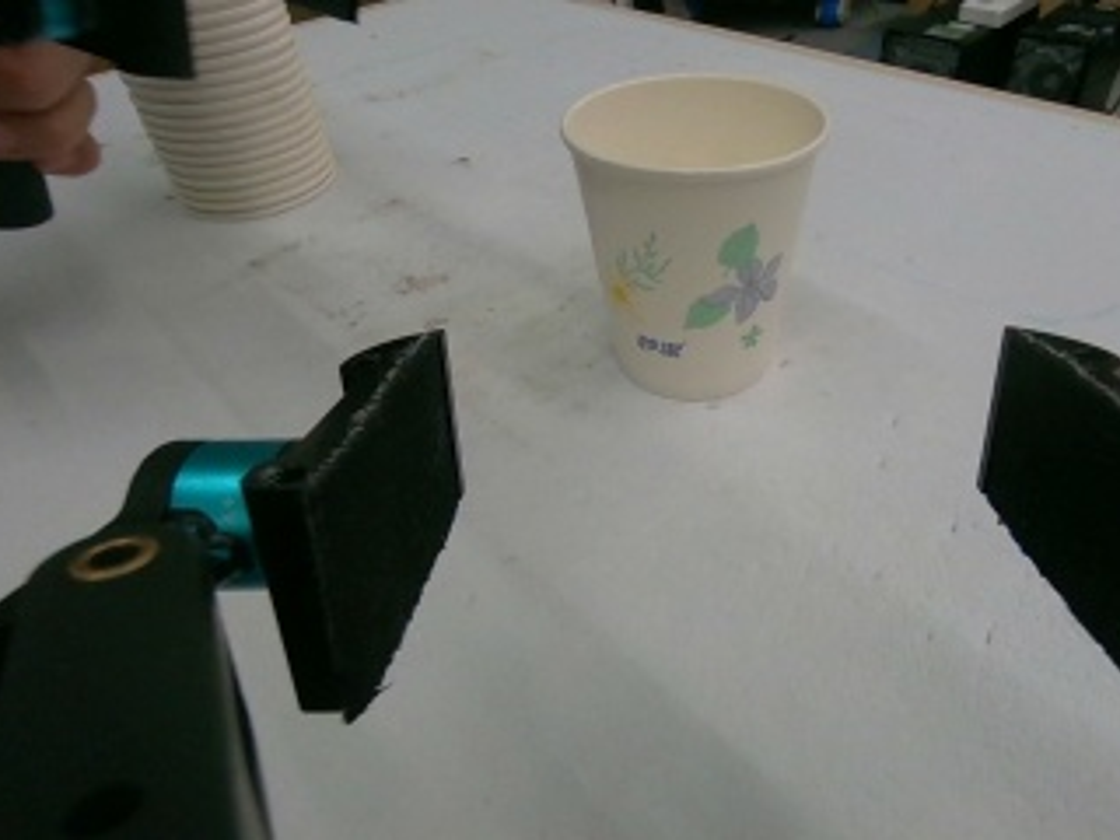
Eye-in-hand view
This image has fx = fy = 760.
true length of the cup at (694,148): 9.7 cm
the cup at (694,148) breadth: 5.9 cm
